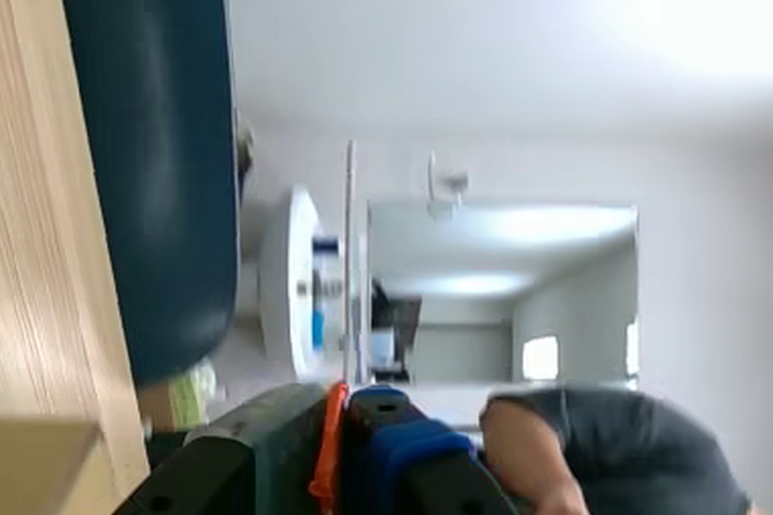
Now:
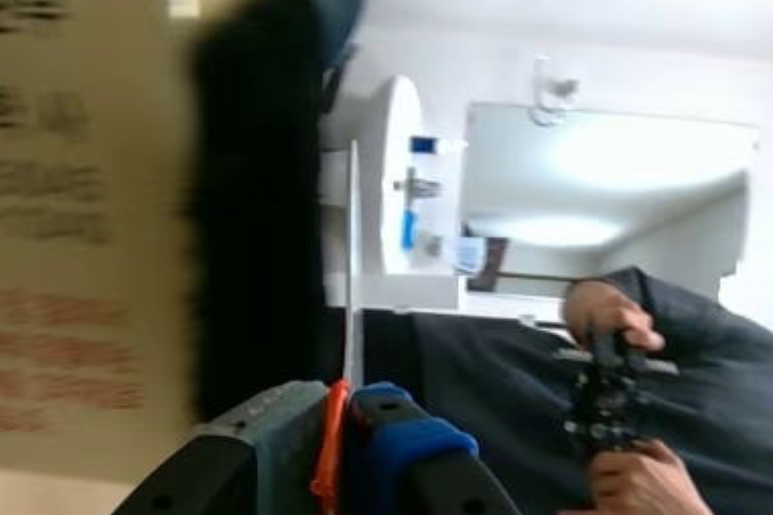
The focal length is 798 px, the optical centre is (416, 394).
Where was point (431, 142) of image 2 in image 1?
[333, 244]
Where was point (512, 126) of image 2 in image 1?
[411, 211]
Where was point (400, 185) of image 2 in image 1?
[306, 288]
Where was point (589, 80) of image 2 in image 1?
[479, 170]
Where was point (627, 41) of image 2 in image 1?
[512, 135]
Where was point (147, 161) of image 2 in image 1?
out of view
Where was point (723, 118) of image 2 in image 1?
[607, 200]
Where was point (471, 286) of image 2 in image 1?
[386, 373]
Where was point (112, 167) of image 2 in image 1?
out of view
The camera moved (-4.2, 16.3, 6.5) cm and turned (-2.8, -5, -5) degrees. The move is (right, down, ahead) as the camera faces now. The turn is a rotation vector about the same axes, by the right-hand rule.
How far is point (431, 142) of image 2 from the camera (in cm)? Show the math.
Same point in image 1: (333, 244)
Lens distortion: small
Corrected for the turn = (333, 244) rotated by (2.8, 5, 5) degrees = (418, 200)
Parallax in y = 200 - 142 = 58 px
Pixels from centre = 200 - 394 = -194 px
Depth = (focal length * move down - pixels from centre * move ahead) / parallax = (798 * 16.3 - (-194) * 6.5) / 58 = (13007.4 - (-1261)) / 58 = 14268.4 / 58 = 246.0 cm
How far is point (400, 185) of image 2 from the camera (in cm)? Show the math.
Same point in image 1: (306, 288)
Lens distortion: small
Corrected for the turn = (306, 288) rotated by (2.8, 5, 5) degrees = (387, 243)
Parallax in y = 243 - 185 = 58 px
Pixels from centre = 243 - 394 = -151 px
Depth = (focal length * move down - pixels from centre * move ahead) / parallax = (798 * 16.3 - (-151) * 6.5) / 58 = (13007.4 - (-981.5)) / 58 = 13988.9 / 58 = 241.2 cm
